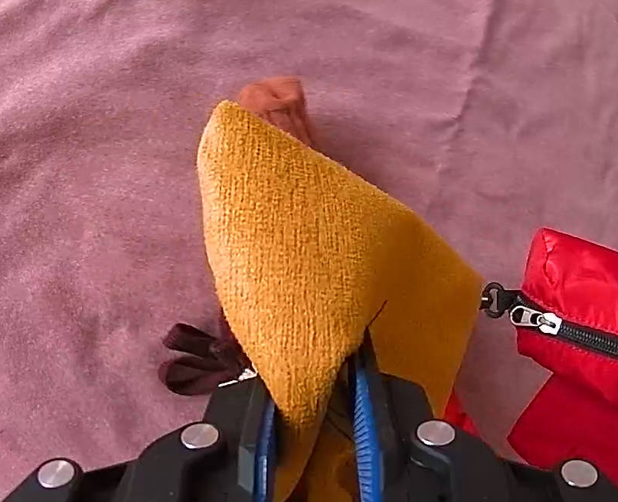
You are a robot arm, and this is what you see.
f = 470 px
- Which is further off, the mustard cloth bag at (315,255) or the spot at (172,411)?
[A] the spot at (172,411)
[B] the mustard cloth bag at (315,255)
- [A] the spot at (172,411)
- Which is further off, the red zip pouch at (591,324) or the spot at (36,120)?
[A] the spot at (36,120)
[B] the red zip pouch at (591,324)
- [A] the spot at (36,120)
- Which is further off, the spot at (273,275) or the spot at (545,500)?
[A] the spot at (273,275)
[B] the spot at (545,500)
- [A] the spot at (273,275)
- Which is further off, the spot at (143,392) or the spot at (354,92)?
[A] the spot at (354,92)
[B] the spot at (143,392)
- [A] the spot at (354,92)
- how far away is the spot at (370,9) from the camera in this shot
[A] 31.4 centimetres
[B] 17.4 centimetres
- [A] 31.4 centimetres
